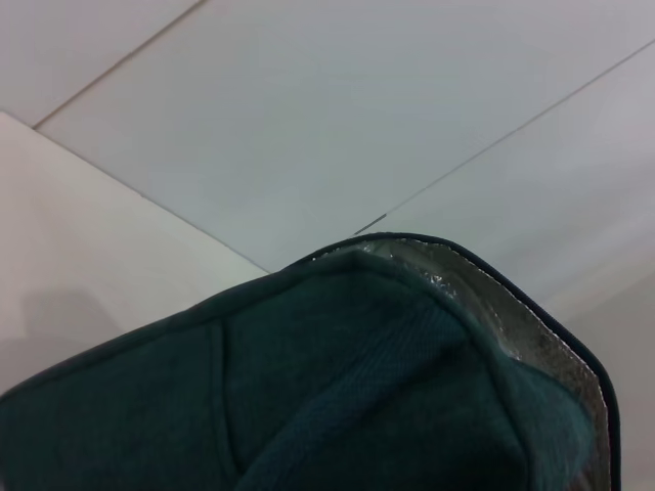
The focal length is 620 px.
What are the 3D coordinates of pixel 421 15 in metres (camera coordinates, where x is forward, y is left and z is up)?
(0.476, -0.076, 0.176)

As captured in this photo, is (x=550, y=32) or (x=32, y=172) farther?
(x=550, y=32)

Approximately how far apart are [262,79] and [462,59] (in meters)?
0.19

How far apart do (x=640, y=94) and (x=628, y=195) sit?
1.074 feet

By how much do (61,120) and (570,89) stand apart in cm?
50.7

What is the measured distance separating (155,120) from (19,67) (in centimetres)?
9.9

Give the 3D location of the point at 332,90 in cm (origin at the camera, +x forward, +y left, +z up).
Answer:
(50.3, -0.9, 12.8)

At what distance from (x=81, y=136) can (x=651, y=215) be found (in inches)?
42.67

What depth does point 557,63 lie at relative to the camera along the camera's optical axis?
611mm

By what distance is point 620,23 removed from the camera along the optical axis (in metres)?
0.60

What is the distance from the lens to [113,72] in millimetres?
400

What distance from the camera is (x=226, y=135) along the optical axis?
495mm

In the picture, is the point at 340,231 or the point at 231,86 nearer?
the point at 231,86

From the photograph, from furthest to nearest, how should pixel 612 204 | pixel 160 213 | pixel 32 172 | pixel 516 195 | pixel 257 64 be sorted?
pixel 612 204
pixel 516 195
pixel 160 213
pixel 257 64
pixel 32 172

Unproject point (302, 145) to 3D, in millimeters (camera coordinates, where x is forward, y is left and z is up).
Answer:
(546, 16, 90)

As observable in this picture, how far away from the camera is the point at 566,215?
98.1cm

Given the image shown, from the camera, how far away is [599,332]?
168.9 centimetres

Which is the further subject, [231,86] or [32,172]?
[231,86]

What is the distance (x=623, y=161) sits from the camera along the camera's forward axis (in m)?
0.89

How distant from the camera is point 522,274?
114.4 centimetres

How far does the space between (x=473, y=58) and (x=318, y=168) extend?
0.546 ft

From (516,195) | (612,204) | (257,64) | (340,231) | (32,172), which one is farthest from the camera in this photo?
(612,204)

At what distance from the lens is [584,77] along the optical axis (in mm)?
654
